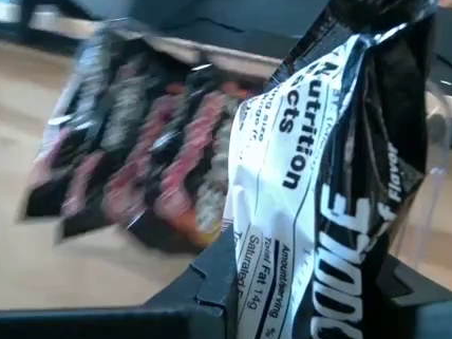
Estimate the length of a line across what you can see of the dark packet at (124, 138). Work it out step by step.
Real size ≈ 13.6 cm
Edge pixels: (88, 230), (160, 52)
Size in pixels = √((160 - 88)² + (230 - 52)²) = 192 px
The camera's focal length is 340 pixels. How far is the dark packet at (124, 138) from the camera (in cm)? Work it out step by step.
Distance = focal length × real size / size in pixels = 340 × 13.6 / 192 = 24.1 cm
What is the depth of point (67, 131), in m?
0.23
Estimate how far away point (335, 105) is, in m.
0.07
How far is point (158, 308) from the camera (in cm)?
3.7
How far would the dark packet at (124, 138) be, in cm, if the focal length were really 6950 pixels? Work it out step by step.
Distance = focal length × real size / size in pixels = 6950 × 13.6 / 192 = 492.3 cm
